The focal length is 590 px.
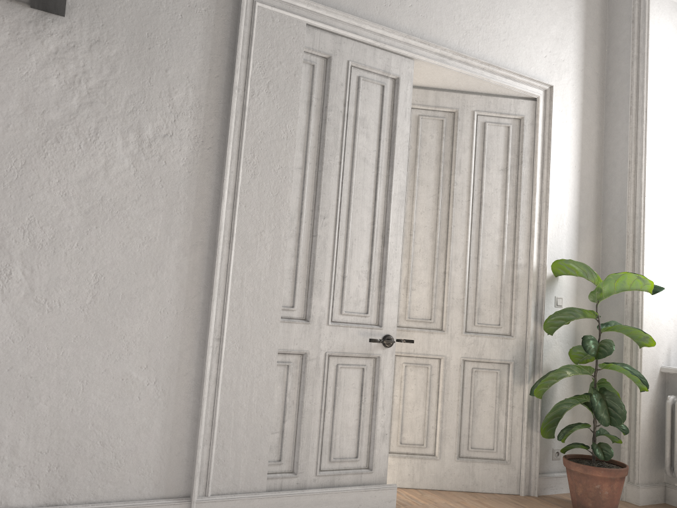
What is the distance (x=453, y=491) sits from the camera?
398 cm

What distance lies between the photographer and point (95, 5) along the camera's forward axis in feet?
9.59

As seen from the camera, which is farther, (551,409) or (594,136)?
(594,136)

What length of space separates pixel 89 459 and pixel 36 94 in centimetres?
175

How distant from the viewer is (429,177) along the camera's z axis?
13.8ft

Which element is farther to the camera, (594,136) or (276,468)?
(594,136)

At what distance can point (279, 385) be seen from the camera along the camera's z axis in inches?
130

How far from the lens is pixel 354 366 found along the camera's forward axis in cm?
351

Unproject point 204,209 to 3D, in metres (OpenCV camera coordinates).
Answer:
(-0.71, -0.26, 3.12)

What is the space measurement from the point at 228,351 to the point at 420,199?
5.99 ft

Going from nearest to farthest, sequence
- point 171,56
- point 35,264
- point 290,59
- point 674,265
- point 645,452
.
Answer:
point 35,264, point 171,56, point 290,59, point 645,452, point 674,265

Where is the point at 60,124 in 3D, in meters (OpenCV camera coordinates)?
(-1.34, -0.65, 2.82)

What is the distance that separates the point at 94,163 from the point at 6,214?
18.1 inches

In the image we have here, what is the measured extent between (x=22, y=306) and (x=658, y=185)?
165 inches

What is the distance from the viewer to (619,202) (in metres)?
4.41

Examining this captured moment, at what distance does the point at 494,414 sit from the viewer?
407 cm

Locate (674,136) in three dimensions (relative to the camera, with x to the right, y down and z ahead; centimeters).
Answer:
(253, -92, 442)

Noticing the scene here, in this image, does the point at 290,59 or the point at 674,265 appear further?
the point at 674,265

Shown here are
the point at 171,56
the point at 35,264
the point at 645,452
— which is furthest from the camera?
the point at 645,452

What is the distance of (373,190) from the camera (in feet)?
12.0

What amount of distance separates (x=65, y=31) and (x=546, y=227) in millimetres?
3248

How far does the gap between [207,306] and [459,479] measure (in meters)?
2.16

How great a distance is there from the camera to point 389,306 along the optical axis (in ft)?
11.9
